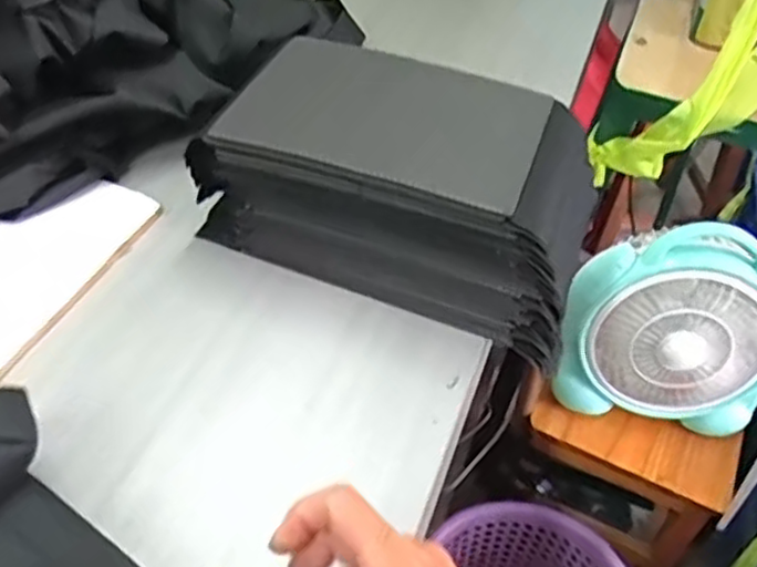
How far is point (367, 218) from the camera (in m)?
0.541
